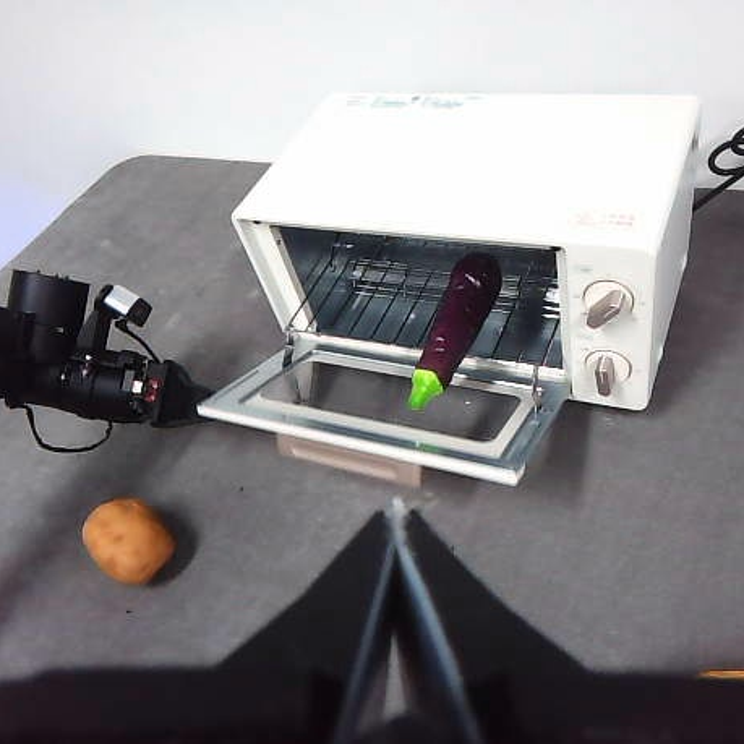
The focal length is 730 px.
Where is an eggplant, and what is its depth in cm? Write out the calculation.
Location: (454, 324)
Edges: (432, 324), (474, 341)
Apparent size = √((474 − 432)² + (341 − 324)²) = 45 px
True size ≈ 3.8 cm
Distance from the camera = focal length × true size ÷ apparent size = 730 × 3.8 ÷ 45 = 61.6 cm
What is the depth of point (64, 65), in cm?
109.4
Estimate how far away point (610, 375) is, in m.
0.60
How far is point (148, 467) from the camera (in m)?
0.73
